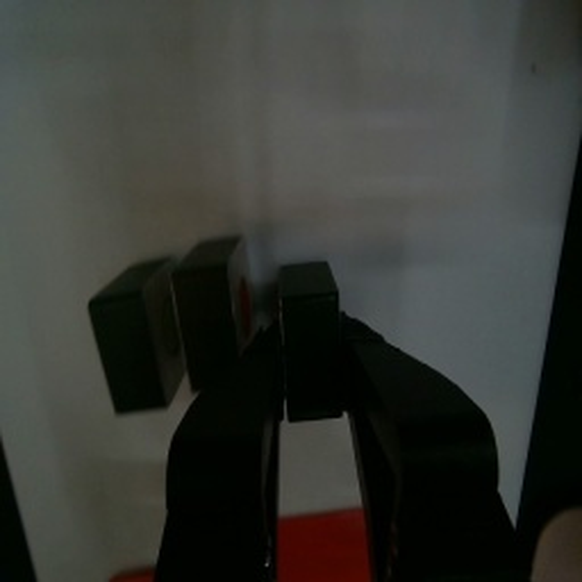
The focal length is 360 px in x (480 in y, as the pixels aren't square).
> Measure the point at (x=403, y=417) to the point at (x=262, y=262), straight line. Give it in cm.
A string stretched from the point at (x=403, y=417) to the point at (x=262, y=262) would measure 10.1cm.
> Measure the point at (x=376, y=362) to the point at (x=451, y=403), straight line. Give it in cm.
A string stretched from the point at (x=376, y=362) to the point at (x=451, y=403) would measure 2.4cm.
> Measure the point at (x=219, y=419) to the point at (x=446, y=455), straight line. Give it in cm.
A string stretched from the point at (x=219, y=419) to the point at (x=446, y=455) would measure 4.8cm.
